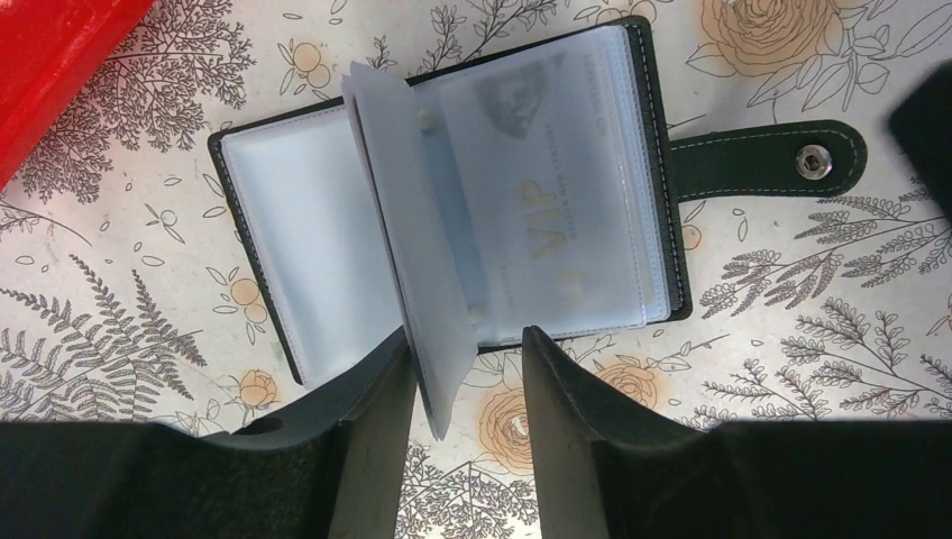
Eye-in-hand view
Operator: The card holder near x=345, y=289 is the target. Which way does the red tray near x=61, y=34 have to move in the image to reach it, right or left? Answer in JSON.
Robot: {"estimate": "right"}
Operator: To put the card holder near x=345, y=289 at the red tray near x=61, y=34, which way in the frame must it move? Answer with up or down. Answer in JSON.
Robot: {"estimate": "up"}
